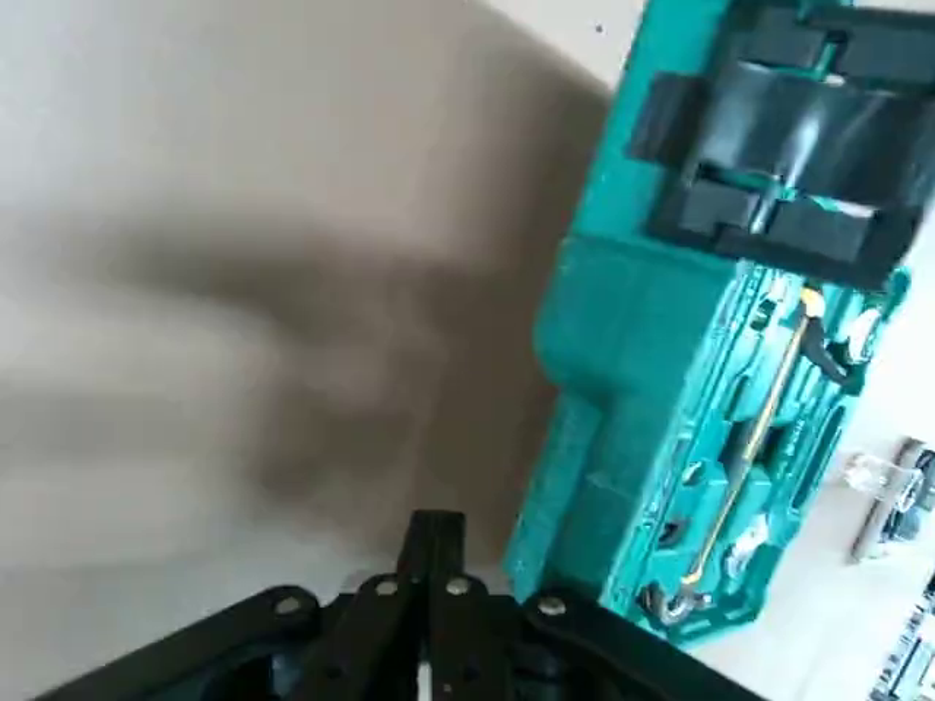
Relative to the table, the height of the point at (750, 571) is 4 cm.
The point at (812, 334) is 3 cm above the table.
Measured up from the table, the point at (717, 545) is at 3 cm.
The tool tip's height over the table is 10 cm.
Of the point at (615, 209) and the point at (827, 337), the point at (827, 337) is lower.
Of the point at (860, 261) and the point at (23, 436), the point at (23, 436) is lower.
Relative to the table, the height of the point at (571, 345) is 9 cm.
